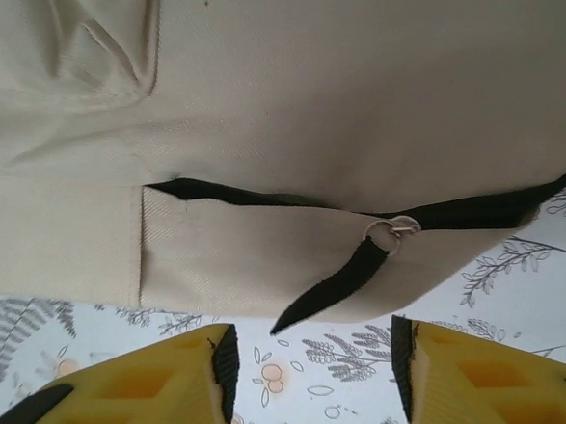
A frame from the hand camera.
1. Estimate how much forward motion is left before the fingertips draw even with the black zipper pull strap seen at (332, 289).
A. 93 mm B. 29 mm C. 52 mm
B
2. What's the left-right separation from the fingertips to the black zipper pull strap seen at (332, 289)?
6 mm to the right
